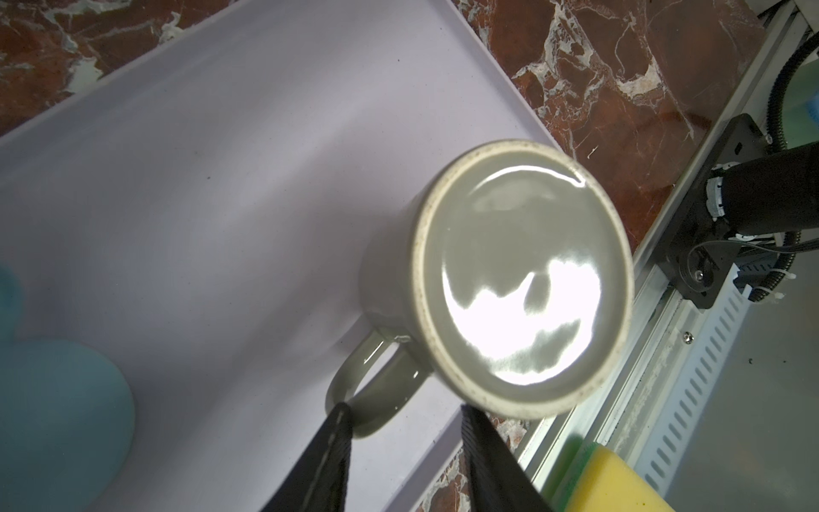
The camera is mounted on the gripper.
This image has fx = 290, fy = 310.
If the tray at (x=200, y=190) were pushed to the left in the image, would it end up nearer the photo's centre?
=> no
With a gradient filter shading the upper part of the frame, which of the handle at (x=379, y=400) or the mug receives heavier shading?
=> the mug
